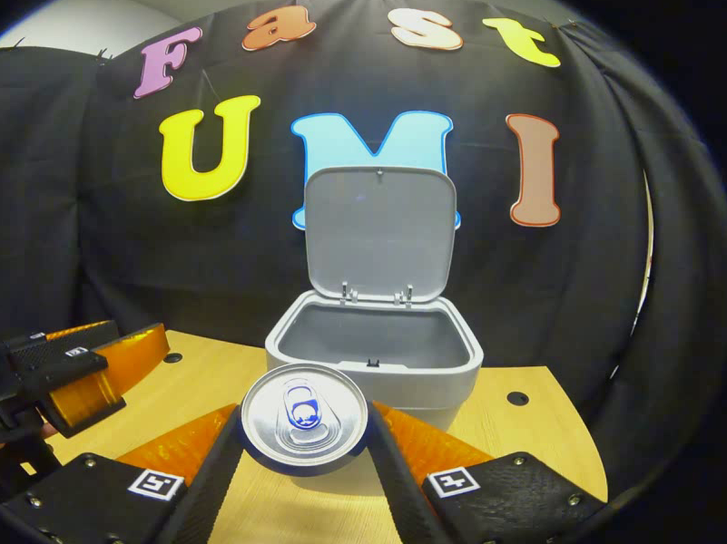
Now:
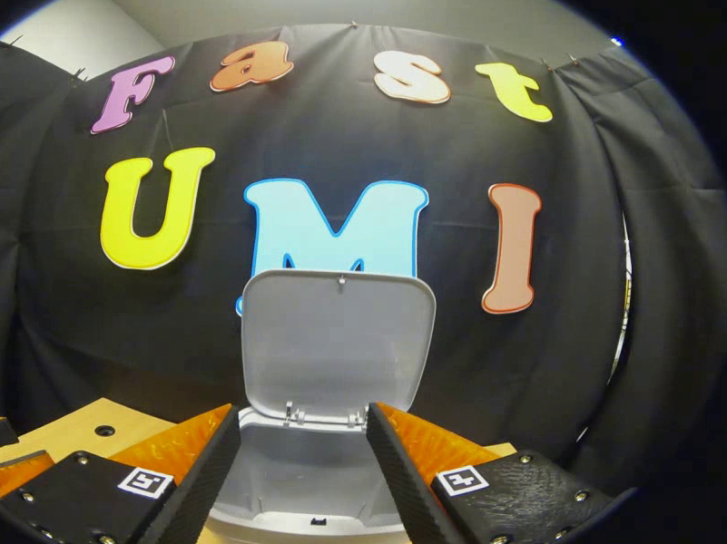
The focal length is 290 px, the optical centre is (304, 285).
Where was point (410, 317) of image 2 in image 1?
[439, 205]
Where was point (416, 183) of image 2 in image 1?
[440, 112]
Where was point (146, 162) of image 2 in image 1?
[197, 113]
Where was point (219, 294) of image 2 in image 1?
[277, 213]
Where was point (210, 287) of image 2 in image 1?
[268, 209]
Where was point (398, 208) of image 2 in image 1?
[427, 131]
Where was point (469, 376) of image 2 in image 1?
[504, 288]
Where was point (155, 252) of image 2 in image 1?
[217, 183]
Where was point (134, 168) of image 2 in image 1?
[187, 118]
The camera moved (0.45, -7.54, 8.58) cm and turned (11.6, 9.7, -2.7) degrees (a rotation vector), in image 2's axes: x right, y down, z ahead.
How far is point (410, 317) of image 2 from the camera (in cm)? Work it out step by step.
Match in image 1: (439, 205)
Lens distortion: too large to triangulate
Depth by eye ≈ 26.8 cm
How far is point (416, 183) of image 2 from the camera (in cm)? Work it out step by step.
Match in image 1: (440, 112)
Lens distortion: too large to triangulate
Depth by eye ≈ 48.0 cm
